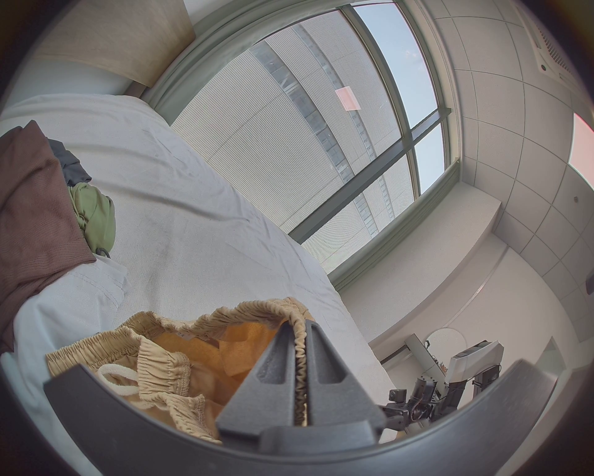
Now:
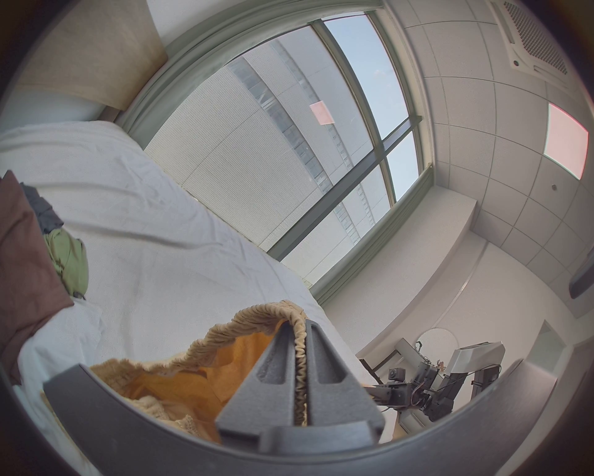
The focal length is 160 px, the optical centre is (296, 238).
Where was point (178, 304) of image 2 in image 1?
[208, 271]
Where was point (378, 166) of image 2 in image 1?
[404, 157]
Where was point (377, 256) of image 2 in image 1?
[397, 248]
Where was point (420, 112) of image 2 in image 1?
[449, 105]
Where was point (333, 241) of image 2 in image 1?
[355, 228]
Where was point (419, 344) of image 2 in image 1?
[427, 343]
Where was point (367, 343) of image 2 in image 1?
[379, 334]
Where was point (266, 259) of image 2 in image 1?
[288, 240]
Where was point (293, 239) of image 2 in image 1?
[315, 223]
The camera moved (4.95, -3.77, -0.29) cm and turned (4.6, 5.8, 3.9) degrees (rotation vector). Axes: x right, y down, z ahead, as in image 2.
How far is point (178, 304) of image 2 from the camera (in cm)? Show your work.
Match in image 1: (208, 271)
Lens distortion: too large to triangulate
Estimated depth ~ 30.2 cm
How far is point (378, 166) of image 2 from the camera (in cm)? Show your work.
Match in image 1: (404, 157)
Lens distortion: too large to triangulate
Estimated depth ~ 159.6 cm
